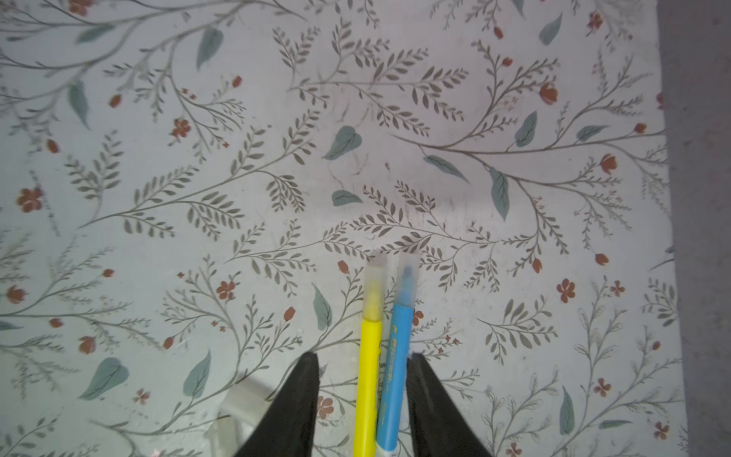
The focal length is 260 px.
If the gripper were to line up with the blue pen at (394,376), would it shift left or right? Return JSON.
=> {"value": "right"}
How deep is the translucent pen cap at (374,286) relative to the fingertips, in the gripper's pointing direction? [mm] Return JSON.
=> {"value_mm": 86}
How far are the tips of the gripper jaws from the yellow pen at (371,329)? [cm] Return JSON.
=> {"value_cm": 8.9}
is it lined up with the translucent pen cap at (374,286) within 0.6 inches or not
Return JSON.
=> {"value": false}
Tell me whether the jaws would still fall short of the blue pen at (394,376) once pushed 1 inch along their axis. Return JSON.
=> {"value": true}
